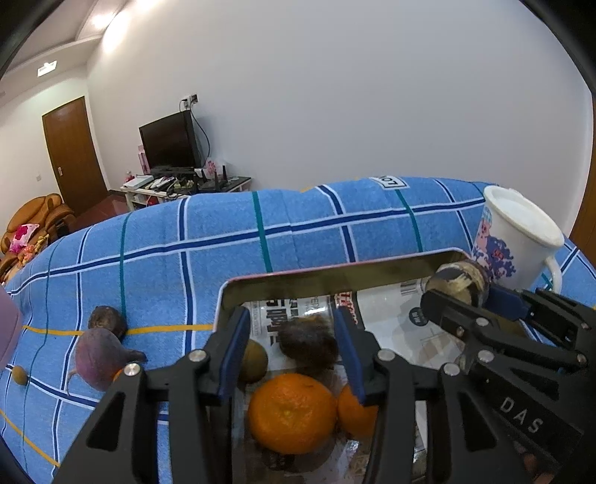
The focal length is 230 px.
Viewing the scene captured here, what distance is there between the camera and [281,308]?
0.173 m

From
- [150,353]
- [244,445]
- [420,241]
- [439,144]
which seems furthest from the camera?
[439,144]

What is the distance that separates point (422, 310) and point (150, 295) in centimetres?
22.7

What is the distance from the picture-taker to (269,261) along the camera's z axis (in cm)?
20.2

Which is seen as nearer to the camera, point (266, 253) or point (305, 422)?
point (305, 422)

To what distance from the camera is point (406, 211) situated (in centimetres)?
21.3

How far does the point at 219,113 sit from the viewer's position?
49.02 inches

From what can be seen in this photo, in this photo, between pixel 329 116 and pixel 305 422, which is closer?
pixel 305 422

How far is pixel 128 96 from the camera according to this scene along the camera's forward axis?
1529mm

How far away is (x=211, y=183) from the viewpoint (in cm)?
133.0

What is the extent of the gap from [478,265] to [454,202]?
6.14 inches

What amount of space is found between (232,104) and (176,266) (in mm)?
1384

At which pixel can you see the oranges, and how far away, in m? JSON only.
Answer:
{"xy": [292, 411], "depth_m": 0.089}

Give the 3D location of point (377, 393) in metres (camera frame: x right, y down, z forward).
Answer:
(0.029, 0.047, 0.063)

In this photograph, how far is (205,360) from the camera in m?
0.070

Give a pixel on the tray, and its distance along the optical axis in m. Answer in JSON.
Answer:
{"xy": [335, 277], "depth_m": 0.166}

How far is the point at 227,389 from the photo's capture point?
0.217ft

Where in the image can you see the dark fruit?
(307, 344)

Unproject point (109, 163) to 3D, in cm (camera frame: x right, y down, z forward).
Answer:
(-293.5, -147.1, 258.1)

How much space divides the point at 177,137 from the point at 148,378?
69.64 inches
